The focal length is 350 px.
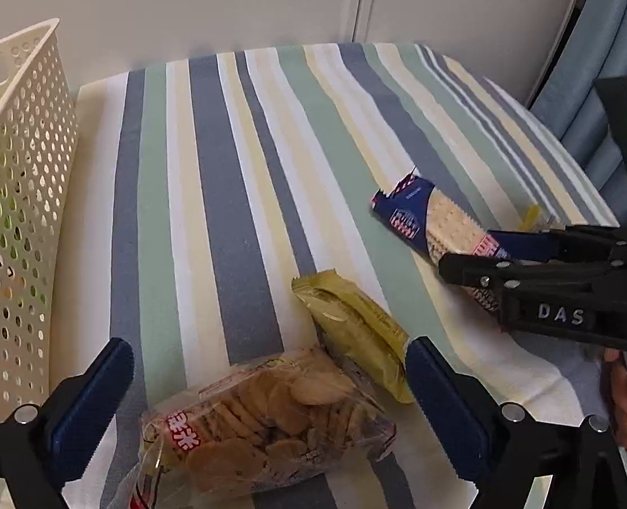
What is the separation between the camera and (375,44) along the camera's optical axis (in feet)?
1.19

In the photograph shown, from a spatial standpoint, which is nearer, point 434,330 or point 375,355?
point 375,355

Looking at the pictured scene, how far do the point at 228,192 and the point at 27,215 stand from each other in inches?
5.09

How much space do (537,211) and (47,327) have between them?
0.36m

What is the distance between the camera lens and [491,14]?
365mm

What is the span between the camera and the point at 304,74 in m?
0.32

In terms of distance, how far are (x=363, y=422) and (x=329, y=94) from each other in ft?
0.91

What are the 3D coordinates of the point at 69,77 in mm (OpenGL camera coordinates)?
(-246, 185, -257)

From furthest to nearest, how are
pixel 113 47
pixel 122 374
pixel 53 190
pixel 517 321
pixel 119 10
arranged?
pixel 113 47 → pixel 119 10 → pixel 53 190 → pixel 517 321 → pixel 122 374

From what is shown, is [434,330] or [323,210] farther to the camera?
[323,210]

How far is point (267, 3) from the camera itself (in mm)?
285

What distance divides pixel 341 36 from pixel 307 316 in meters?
0.33

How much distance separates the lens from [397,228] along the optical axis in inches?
8.53

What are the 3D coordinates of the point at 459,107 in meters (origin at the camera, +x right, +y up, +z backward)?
(0.163, 0.156, -0.330)

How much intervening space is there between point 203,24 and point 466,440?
0.38m

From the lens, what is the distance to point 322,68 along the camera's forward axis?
0.33 m

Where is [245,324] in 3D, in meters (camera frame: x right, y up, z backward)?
(-0.036, -0.037, -0.179)

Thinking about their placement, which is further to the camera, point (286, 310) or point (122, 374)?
point (286, 310)

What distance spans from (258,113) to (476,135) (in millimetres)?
213

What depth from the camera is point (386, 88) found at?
322 mm

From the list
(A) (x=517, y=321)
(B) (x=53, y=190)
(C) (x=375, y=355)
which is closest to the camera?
(A) (x=517, y=321)

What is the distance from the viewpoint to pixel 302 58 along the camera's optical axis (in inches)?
12.92

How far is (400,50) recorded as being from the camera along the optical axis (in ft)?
1.20
